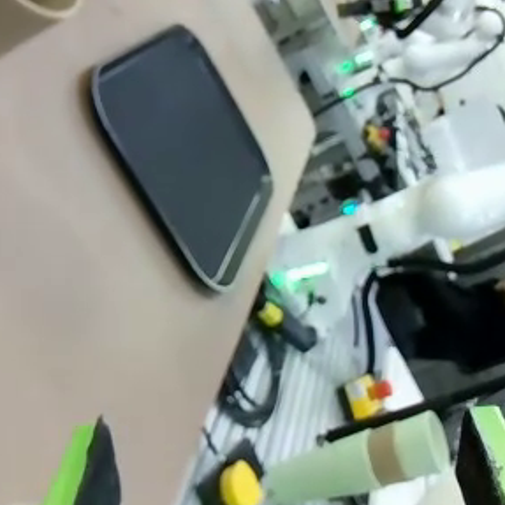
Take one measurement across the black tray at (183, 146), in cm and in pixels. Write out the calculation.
True span ~ 26.0 cm
Opposite edges: (131, 52), (245, 252)
Span in pixels = sqrt((245 - 131)**2 + (252 - 52)**2) = 230 px
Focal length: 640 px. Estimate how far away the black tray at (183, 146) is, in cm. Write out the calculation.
Depth = focal length * true span / span in pixels = 640 * 26.0 / 230 = 72.3 cm
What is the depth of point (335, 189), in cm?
305.4
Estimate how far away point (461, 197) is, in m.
1.046
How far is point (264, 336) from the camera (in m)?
1.057
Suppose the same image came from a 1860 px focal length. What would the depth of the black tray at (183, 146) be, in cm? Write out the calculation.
Depth = focal length * true span / span in pixels = 1860 * 26.0 / 230 = 210.3 cm
